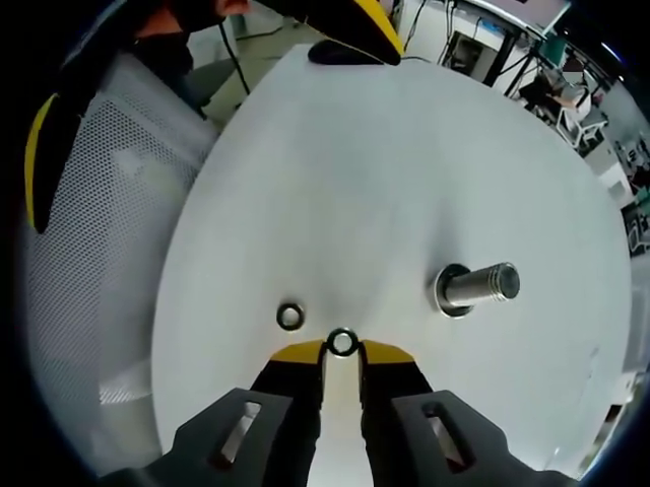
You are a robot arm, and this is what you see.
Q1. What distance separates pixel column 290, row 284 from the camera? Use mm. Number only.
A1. 142

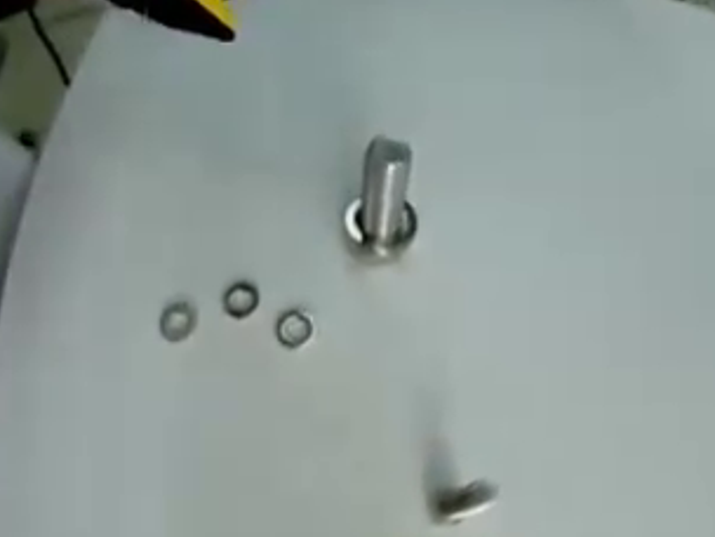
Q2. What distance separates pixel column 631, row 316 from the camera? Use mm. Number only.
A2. 241

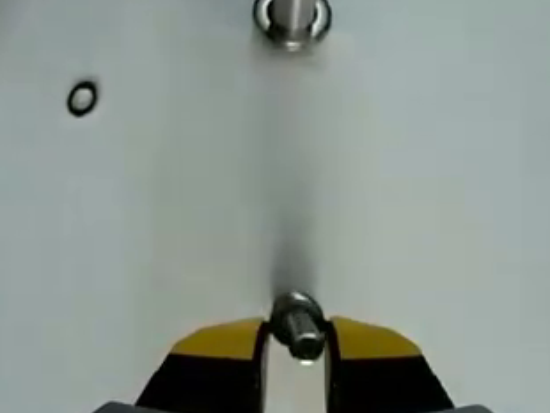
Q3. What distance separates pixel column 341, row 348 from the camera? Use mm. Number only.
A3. 95

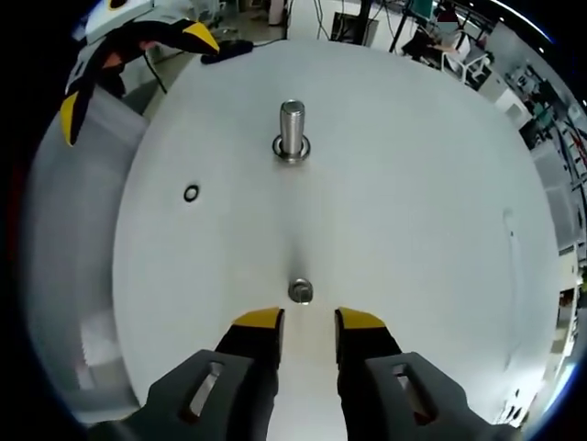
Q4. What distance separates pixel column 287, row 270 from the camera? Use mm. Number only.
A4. 158

